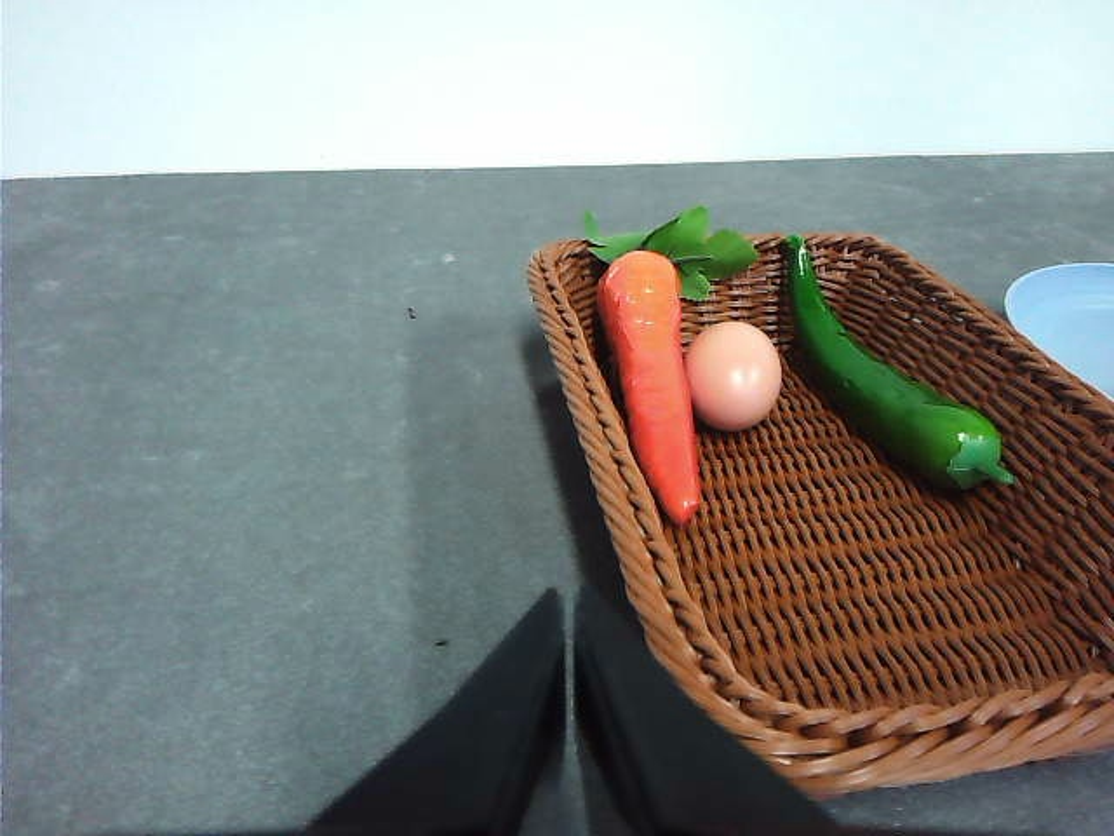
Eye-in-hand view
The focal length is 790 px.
Does the egg at (x=731, y=373) measure less than 0.02 metres from side to side? True or false?
False.
How distant is the egg at (x=731, y=373) from the basket at (x=836, y=610)? No need to be exact.
Approx. 0.11 metres.
Roughly how far is the green pepper at (x=888, y=392) from the carrot at (x=653, y=373) in the actual scene? No need to be exact.
Approx. 0.10 metres.
